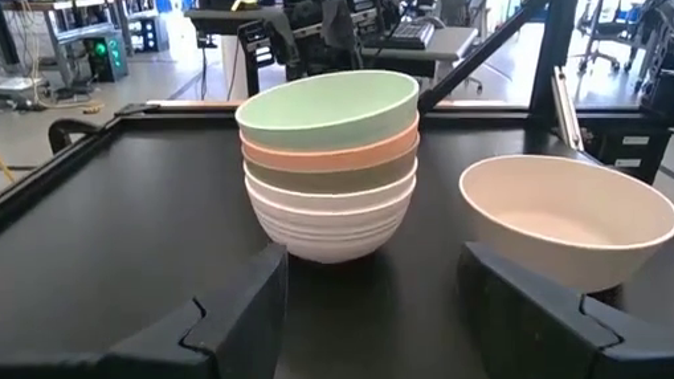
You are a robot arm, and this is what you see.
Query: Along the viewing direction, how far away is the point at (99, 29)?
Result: about 4693 millimeters
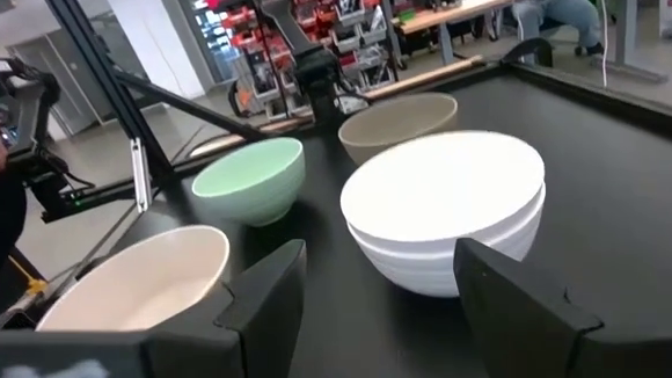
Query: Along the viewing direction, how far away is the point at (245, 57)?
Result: about 2295 millimeters
